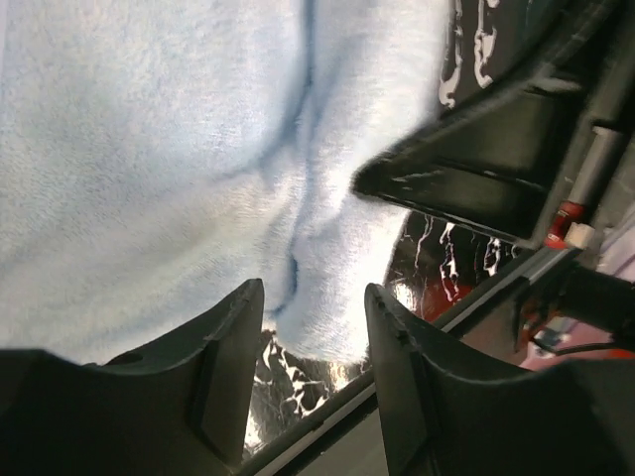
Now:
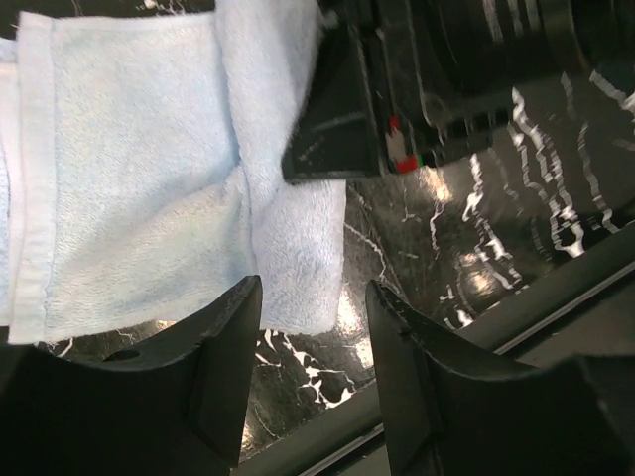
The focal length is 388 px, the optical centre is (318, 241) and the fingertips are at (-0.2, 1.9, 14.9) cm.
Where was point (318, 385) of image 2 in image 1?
[300, 396]
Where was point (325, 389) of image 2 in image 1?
[305, 399]
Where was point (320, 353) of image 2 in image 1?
[309, 367]
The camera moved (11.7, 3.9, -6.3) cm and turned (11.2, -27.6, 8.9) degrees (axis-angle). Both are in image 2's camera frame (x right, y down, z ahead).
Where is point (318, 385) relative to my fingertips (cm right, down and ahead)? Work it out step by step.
Match in image 1: (300, 396)
Lens distortion: small
Corrected for the turn = (300, 396) rotated by (-11.2, 27.6, -8.9) degrees = (548, 506)
Parallax in x = 548 - 318 = 230 px
Pixels from centre = 548 - 318 = 230 px
Depth = (focal length * move right - pixels from centre * move ahead) / parallax = (388 * 11.7 - 230 * (-6.3)) / 230 = (4539.6 - (-1449)) / 230 = 5988.6 / 230 = 26.0 cm
Right of the camera = (x - centre x) * depth / focal length = (318 - 318) * 26.0 / 388 = 0.0 cm
Down from the camera = (y - centre y) * depth / focal length = (385 - 241) * 26.0 / 388 = 9.6 cm
Offset = (right, down, depth) - fingertips = (0.0, 9.6, 26.0) - (-0.2, 1.9, 14.9) = (0.2, 7.7, 11.1) cm
Would the fingertips close on that exact spot? no
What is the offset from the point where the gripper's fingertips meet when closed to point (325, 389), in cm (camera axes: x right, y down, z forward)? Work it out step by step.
Match in image 1: (305, 399)
Lens distortion: small
Corrected for the turn = (305, 399) rotated by (-11.2, 27.6, -8.9) degrees = (556, 511)
Parallax in x = 556 - 325 = 231 px
Pixels from centre = 556 - 318 = 238 px
Depth = (focal length * move right - pixels from centre * move ahead) / parallax = (388 * 11.7 - 238 * (-6.3)) / 231 = (4539.6 - (-1499.4)) / 231 = 6039 / 231 = 26.1 cm
Right of the camera = (x - centre x) * depth / focal length = (325 - 318) * 26.1 / 388 = 0.5 cm
Down from the camera = (y - centre y) * depth / focal length = (389 - 241) * 26.1 / 388 = 10.0 cm
Offset = (right, down, depth) - fingertips = (0.5, 10.0, 26.1) - (-0.2, 1.9, 14.9) = (0.7, 8.1, 11.2) cm
Would the fingertips close on that exact spot? no
